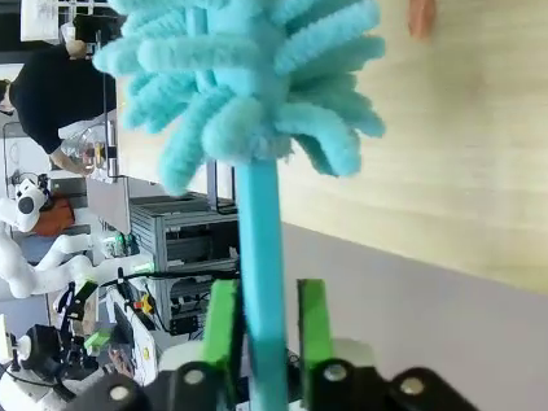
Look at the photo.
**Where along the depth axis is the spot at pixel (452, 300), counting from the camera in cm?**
Approximately 60.5 cm

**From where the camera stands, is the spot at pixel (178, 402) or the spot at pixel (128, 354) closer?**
The spot at pixel (178, 402)

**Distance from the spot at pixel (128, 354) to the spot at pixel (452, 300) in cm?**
Approximately 243.9 cm

